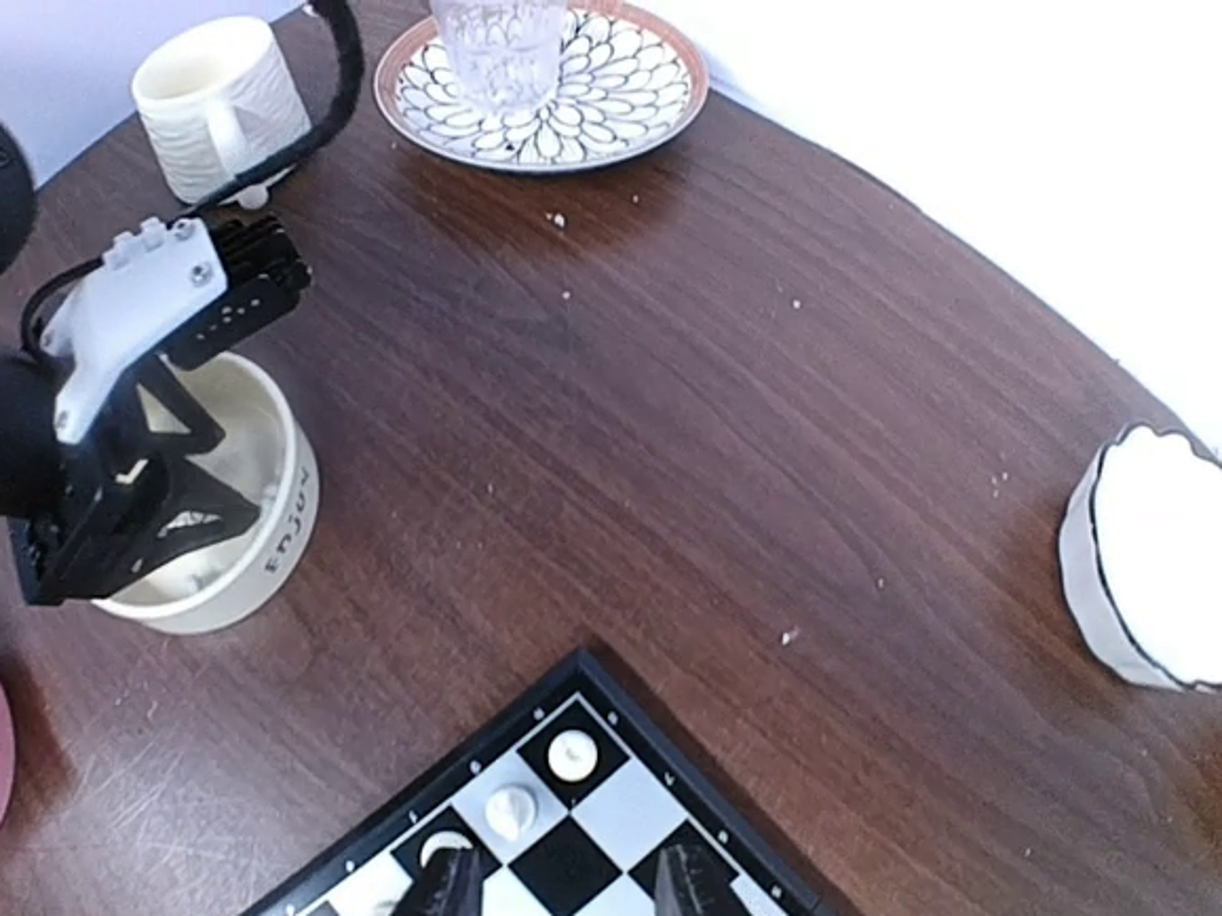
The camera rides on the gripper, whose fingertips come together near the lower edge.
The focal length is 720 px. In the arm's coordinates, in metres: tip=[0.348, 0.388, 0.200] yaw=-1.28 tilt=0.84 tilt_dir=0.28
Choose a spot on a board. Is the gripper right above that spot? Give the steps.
Board: at (568, 895)
Going straight down, the gripper lands at: (565, 838)
Gap right in the image ≈ 0.001 m
Gap up in the image ≈ -0.022 m
Image right, in the arm's axes = (cos(yaw), sin(yaw)) = (cos(-1.28), sin(-1.28)) = (0.287, -0.958)
Image up, in the arm's axes = (-sin(yaw), cos(yaw)) = (0.958, 0.287)
Move = gap right × image right + gap up × image up = 0.001 × (0.287, -0.958) + (-0.022) × (0.958, 0.287) = (-0.021, -0.007) m
Goal = tip + move = (0.348, 0.388) + (-0.021, -0.007) = (0.327, 0.381) m
Length of the move = √((-0.021)² + (-0.007)²) = 0.022 m
Lined up (within 0.02 m)? 0.022 ≥ 0.02, so no
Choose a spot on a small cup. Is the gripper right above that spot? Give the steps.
Small cup: at (216, 93)
Going straight down, the gripper lands at: (565, 838)
Gap right in the image ≈ -0.185 m
Gap up in the image ≈ 0.351 m
Image right, in the arm's axes = (cos(yaw), sin(yaw)) = (cos(-1.28), sin(-1.28)) = (0.287, -0.958)
Image up, in the arm's axes = (-sin(yaw), cos(yaw)) = (0.958, 0.287)
Move = gap right × image right + gap up × image up = -0.185 × (0.287, -0.958) + 0.351 × (0.958, 0.287) = (0.283, 0.278) m
Goal = tip + move = (0.348, 0.388) + (0.283, 0.278) = (0.631, 0.666) m
Length of the move = √(0.283² + 0.278²) = 0.397 m
Lined up (within 0.02 m)? 0.397 ≥ 0.02, so no
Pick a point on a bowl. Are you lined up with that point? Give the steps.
Bowl: at (1140, 539)
Going straight down, the gripper lands at: (565, 838)
Gap right in the image ≈ 0.295 m
Gap up in the image ≈ 0.107 m
Image right, in the arm's axes = (cos(yaw), sin(yaw)) = (cos(-1.28), sin(-1.28)) = (0.287, -0.958)
Image up, in the arm's axes = (-sin(yaw), cos(yaw)) = (0.958, 0.287)
Move = gap right × image right + gap up × image up = 0.295 × (0.287, -0.958) + 0.107 × (0.958, 0.287) = (0.187, -0.252) m
Goal = tip + move = (0.348, 0.388) + (0.187, -0.252) = (0.535, 0.136) m
Length of the move = √(0.187² + (-0.252)²) = 0.314 m
Lined up (within 0.02 m)? 0.314 ≥ 0.02, so no
